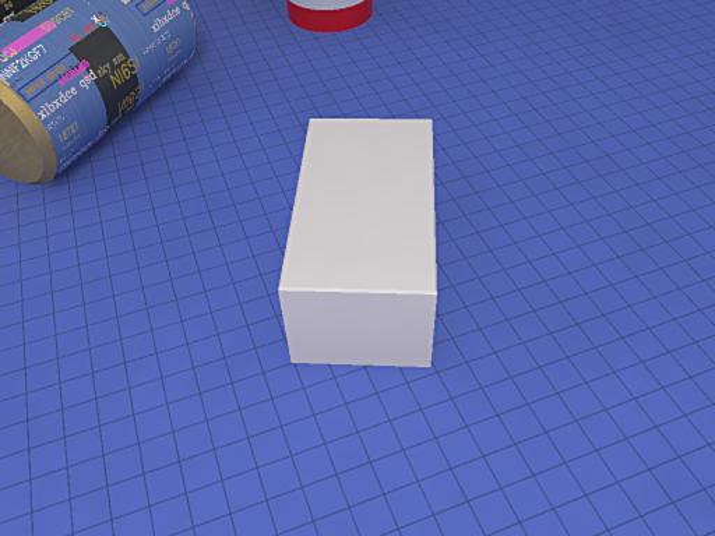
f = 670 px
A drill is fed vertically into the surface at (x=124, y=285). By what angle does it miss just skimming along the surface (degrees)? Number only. 90
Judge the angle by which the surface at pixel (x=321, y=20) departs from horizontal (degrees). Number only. 90
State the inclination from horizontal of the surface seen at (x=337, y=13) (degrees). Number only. 89
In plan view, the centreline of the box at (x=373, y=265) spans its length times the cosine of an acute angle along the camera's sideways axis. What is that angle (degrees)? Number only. 87
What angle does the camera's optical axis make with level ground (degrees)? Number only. 47
